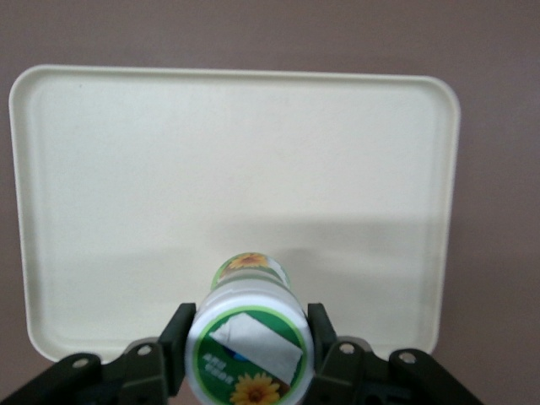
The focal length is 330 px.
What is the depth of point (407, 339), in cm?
31.7
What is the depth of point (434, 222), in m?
0.302
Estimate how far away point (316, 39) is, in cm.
28.1
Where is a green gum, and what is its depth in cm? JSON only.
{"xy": [249, 342], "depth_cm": 12.9}
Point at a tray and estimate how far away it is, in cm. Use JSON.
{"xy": [237, 161], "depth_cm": 29.2}
